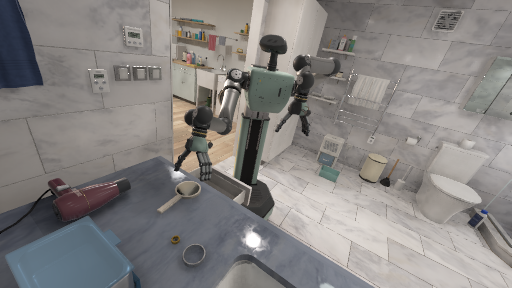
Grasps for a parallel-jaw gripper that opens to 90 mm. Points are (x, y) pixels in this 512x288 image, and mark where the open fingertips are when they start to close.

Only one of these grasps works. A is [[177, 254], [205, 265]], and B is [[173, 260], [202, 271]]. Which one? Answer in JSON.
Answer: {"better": "A", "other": "slips"}

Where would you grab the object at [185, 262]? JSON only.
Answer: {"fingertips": [[177, 258], [209, 254]]}

